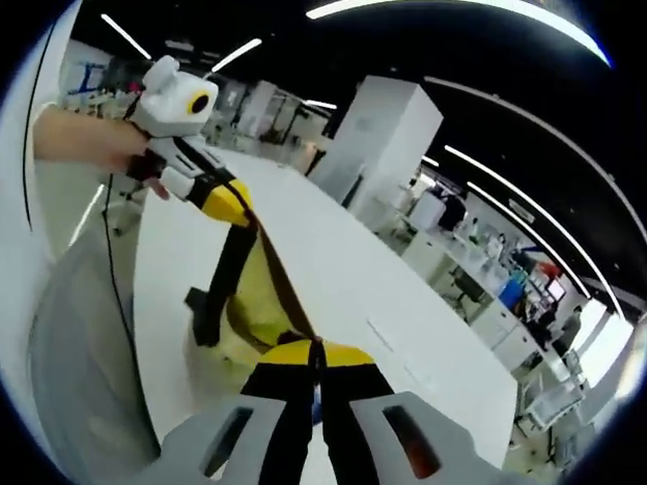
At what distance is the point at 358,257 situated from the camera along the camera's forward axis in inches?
37.29

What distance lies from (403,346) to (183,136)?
692mm

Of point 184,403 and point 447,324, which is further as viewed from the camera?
point 447,324

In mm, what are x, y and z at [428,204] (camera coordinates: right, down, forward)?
(1249, -451, 2381)

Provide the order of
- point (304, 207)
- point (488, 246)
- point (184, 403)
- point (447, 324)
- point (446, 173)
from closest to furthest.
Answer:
1. point (184, 403)
2. point (447, 324)
3. point (304, 207)
4. point (488, 246)
5. point (446, 173)

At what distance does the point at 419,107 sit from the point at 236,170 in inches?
110.83

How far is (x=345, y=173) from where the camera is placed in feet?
10.39

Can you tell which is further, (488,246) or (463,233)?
(463,233)

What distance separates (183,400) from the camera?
219mm

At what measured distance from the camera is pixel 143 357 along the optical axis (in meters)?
0.23

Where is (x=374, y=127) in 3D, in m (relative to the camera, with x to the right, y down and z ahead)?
(0.751, -1.659, 2.827)

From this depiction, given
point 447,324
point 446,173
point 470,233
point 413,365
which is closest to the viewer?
point 413,365

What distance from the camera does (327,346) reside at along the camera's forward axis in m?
0.10

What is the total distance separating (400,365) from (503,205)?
25.450 feet

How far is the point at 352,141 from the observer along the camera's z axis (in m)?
3.12

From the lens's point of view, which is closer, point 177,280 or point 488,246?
point 177,280

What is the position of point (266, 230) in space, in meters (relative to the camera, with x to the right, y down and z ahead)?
(-0.205, -0.044, 0.783)

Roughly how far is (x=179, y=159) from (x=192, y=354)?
0.32 metres

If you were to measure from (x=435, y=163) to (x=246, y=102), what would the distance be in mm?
6389

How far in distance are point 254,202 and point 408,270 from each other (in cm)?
83.2

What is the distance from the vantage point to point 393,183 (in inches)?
127.27

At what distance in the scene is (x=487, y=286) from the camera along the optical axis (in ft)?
6.12

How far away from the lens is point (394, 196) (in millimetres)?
2745
